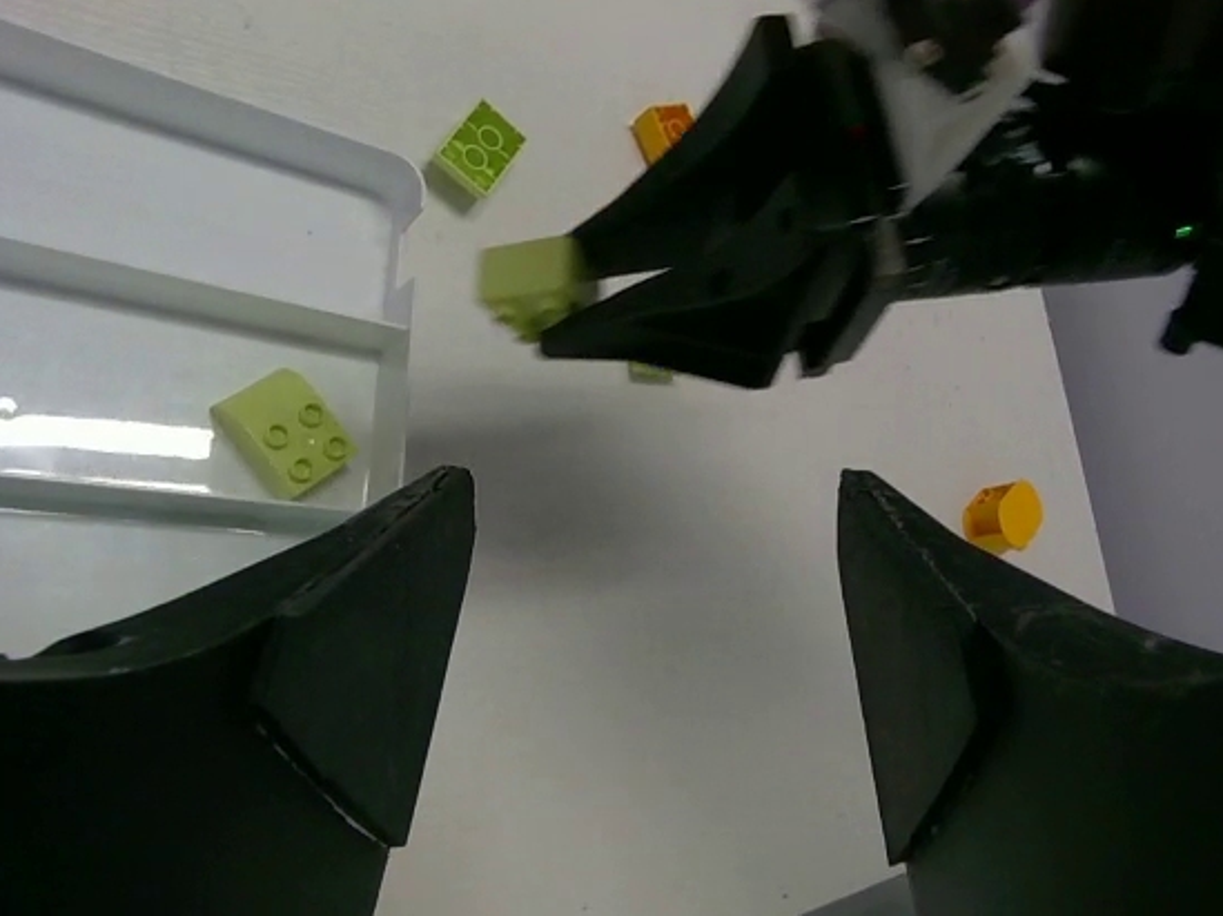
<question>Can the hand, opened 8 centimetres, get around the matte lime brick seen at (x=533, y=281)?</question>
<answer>Yes.</answer>
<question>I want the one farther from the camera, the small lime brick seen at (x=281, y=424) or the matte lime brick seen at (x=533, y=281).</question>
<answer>small lime brick</answer>
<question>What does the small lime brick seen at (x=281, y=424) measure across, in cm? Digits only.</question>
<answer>4</answer>
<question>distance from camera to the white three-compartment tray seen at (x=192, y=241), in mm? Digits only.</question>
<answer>357</answer>
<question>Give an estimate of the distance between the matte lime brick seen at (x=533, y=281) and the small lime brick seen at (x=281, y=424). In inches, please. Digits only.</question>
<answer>5</answer>
